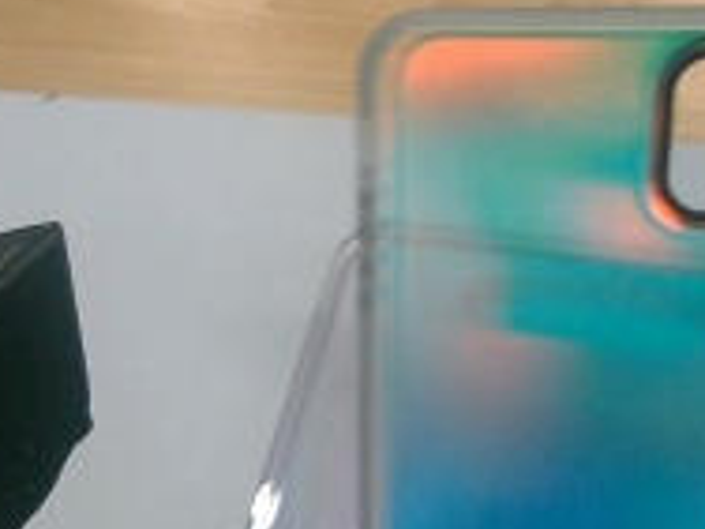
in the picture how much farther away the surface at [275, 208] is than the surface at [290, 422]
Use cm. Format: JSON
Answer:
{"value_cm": 4.2}
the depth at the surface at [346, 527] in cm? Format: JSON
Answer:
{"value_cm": 20.6}
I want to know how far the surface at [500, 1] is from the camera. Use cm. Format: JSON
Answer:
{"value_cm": 32.4}
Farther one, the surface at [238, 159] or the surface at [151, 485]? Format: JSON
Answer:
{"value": "surface at [238, 159]"}
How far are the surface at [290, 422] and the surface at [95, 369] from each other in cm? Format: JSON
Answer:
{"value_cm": 6.6}
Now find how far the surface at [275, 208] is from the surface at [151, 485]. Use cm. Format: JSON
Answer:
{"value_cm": 9.4}
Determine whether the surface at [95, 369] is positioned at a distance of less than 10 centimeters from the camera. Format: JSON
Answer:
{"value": false}
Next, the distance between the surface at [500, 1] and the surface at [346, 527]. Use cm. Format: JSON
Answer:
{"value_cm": 21.7}
